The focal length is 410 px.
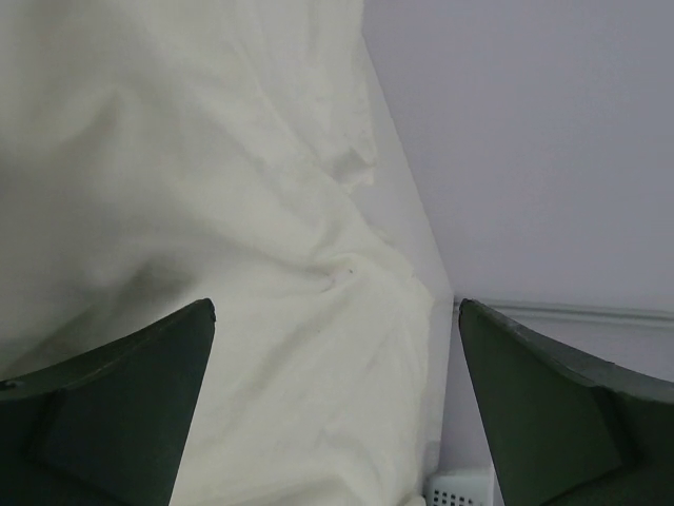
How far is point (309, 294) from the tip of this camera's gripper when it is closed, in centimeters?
10.6

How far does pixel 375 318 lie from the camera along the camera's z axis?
38.2 centimetres

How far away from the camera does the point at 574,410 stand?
0.076m

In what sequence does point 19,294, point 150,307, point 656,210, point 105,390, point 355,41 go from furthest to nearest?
point 656,210
point 355,41
point 150,307
point 19,294
point 105,390

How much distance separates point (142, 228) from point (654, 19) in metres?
0.359

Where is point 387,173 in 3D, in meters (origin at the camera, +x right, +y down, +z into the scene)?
(0.046, -0.084, 0.405)

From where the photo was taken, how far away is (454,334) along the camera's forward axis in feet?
3.150

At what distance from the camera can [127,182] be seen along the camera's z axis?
0.136 metres

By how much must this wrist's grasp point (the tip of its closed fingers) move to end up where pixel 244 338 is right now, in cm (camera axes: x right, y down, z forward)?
(-4.3, 2.0, 4.4)

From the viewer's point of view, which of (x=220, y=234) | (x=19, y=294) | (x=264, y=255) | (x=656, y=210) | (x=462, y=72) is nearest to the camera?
(x=19, y=294)

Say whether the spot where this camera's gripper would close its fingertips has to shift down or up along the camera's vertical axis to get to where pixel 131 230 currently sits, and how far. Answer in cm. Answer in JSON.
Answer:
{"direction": "up", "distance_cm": 2.7}

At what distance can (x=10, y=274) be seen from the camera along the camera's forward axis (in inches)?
4.12

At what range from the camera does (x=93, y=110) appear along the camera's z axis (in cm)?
12.4

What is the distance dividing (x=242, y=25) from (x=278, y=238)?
0.102 m

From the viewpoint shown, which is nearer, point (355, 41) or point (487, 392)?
point (487, 392)

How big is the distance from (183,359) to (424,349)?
1.775 feet

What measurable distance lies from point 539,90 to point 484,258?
15.99 inches

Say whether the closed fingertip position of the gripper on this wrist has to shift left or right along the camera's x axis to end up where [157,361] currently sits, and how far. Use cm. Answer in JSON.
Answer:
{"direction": "left", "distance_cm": 4.4}

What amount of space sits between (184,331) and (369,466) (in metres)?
0.315

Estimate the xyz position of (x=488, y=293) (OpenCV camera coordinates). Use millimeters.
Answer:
(325, 74, 901)

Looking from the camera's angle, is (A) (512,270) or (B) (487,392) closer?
(B) (487,392)

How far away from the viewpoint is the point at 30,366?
0.110 metres

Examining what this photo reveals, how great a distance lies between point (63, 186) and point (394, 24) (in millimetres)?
296

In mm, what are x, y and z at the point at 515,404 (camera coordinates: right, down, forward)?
(44, 36, 102)

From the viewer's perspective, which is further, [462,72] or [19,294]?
[462,72]

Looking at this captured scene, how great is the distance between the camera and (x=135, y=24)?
137mm

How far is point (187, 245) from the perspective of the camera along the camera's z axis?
0.524ft
